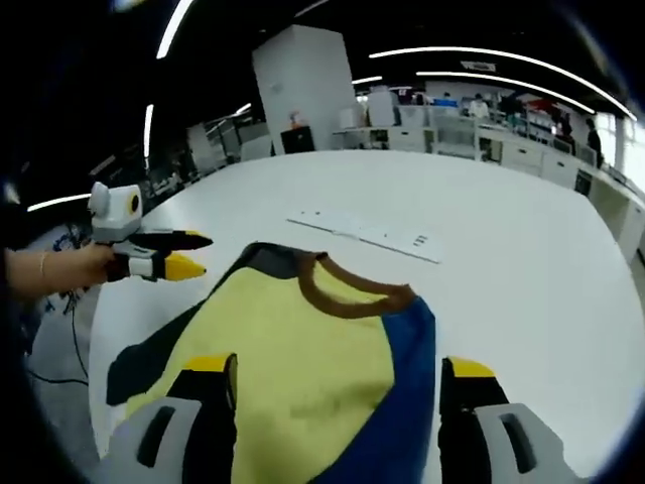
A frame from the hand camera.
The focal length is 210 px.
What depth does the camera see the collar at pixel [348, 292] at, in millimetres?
223

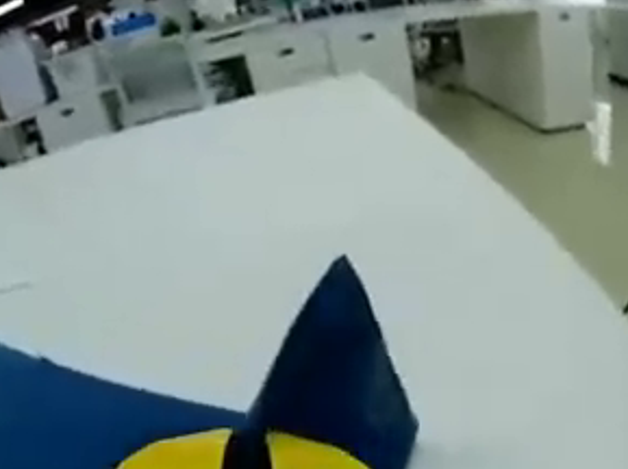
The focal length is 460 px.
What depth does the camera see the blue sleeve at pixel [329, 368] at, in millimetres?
145

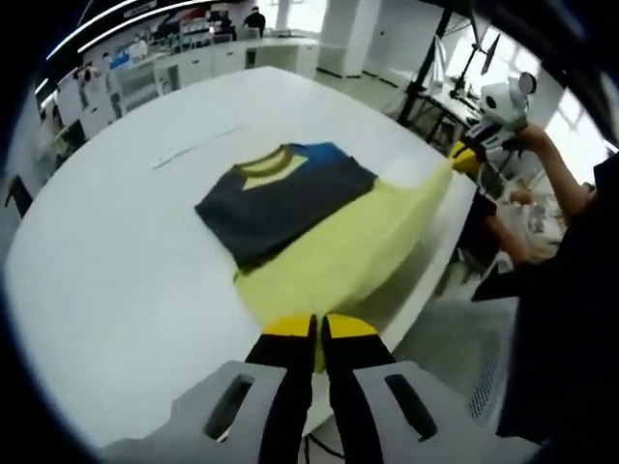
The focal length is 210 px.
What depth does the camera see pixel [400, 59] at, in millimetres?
3144

